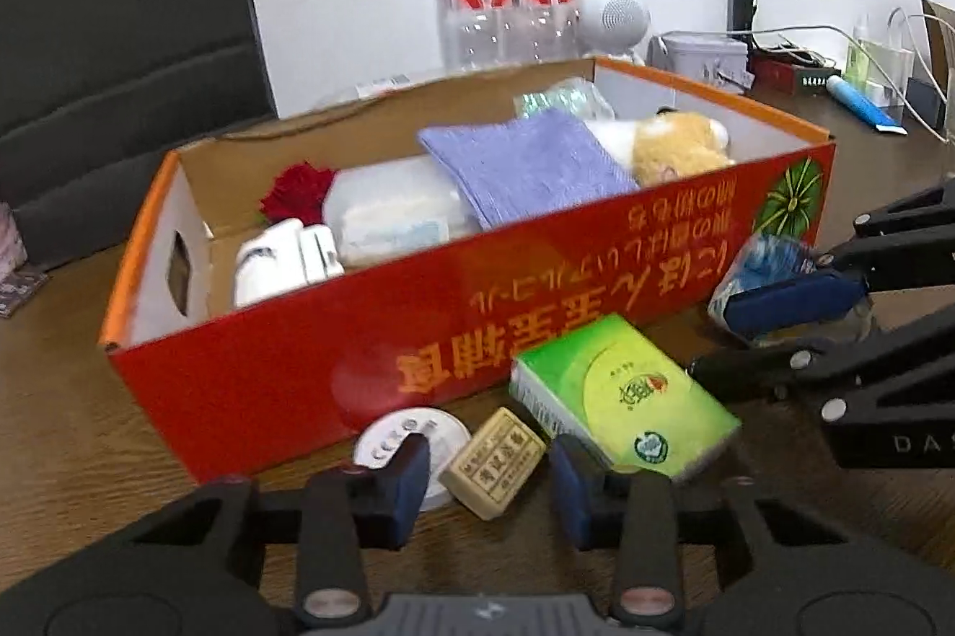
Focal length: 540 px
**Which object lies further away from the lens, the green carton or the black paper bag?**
the black paper bag

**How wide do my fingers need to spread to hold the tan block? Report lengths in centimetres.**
approximately 2.2 centimetres

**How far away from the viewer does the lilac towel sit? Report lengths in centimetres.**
approximately 29.1 centimetres

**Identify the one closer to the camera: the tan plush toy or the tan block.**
the tan block

